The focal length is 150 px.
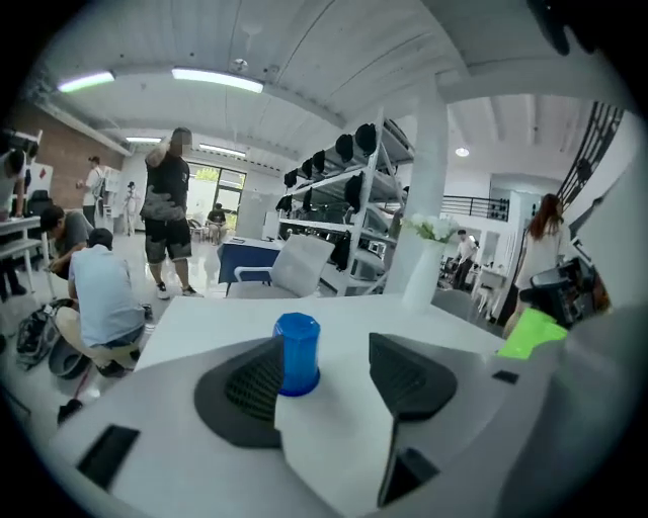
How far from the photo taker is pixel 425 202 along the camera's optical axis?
0.99 metres

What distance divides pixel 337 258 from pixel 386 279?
1.837 ft

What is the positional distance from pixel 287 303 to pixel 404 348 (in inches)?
12.46

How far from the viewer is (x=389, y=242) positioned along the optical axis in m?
1.29

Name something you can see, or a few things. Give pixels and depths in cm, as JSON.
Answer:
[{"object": "blue plastic cup", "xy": [297, 352], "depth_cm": 13.3}]

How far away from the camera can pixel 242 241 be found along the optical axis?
5.261 ft

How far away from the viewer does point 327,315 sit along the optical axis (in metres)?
0.33

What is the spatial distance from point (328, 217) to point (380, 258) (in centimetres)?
69.6

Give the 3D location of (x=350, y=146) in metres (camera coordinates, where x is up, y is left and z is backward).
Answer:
(0.915, -0.212, -1.043)

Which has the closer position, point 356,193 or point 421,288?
point 421,288

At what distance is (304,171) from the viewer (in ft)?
5.49

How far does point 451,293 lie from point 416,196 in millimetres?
789

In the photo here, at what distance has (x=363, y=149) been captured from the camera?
0.90 m

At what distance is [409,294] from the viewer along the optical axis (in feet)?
1.51

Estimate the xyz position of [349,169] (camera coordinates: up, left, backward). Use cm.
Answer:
(91.7, -25.6, -139.1)

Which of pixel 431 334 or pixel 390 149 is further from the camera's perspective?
pixel 390 149

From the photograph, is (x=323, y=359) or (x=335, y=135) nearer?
(x=323, y=359)

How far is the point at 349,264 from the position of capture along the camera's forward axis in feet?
3.35
